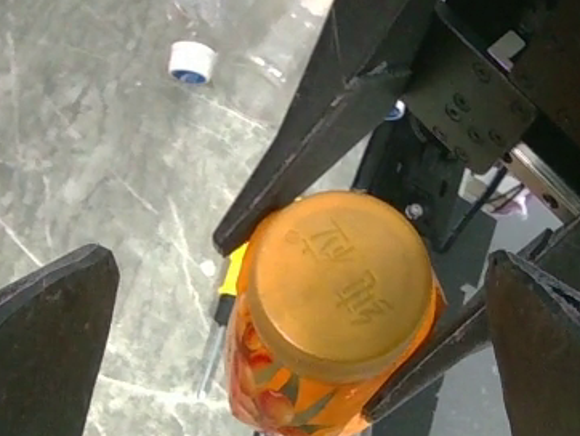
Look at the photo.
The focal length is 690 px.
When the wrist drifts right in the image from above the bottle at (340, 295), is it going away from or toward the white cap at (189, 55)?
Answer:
Away from
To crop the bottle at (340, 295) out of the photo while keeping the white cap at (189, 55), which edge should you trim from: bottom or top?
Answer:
Bottom
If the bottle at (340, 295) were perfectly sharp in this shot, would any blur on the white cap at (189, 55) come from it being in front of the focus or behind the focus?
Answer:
Behind the focus
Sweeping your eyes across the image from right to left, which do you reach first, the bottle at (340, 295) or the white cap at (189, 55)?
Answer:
The bottle
